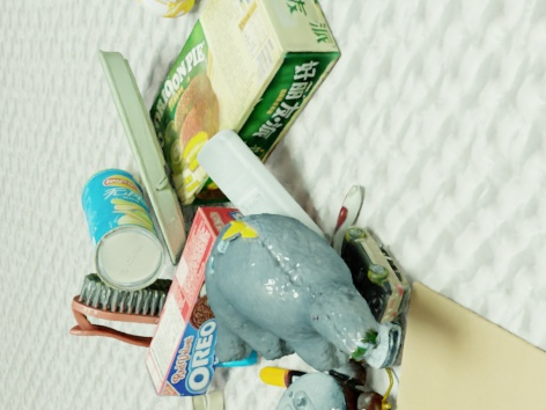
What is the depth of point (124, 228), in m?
1.094
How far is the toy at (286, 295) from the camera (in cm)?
87.2
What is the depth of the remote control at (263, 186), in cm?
92.9
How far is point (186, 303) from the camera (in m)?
1.026
